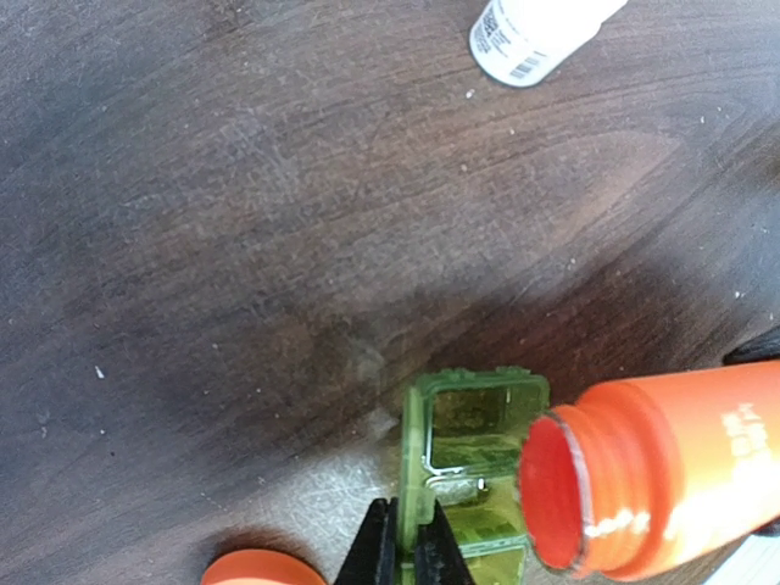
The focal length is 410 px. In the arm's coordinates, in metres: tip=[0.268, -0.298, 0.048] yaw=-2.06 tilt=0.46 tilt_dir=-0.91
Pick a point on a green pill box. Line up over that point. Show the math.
Green pill box: pixel (474, 450)
Where the gripper would land: (405, 517)
Error right in the picture ≈ 0.019 m
Error up in the picture ≈ 0.015 m
Picture right, in the arm's axes = (cos(yaw), sin(yaw)) = (cos(-2.06), sin(-2.06)) = (-0.470, -0.883)
Picture up, in the arm's axes = (-sin(yaw), cos(yaw)) = (0.883, -0.470)
Move = error right × picture right + error up × picture up = 0.019 × (-0.470, -0.883) + 0.015 × (0.883, -0.470) = (0.004, -0.024) m
Goal = tip + move = (0.268, -0.298) + (0.004, -0.024) = (0.272, -0.322) m
Length of the move = √(0.004² + (-0.024)²) = 0.024 m
Lined up already (within 0.02 m)? 0.024 ≥ 0.02, so no
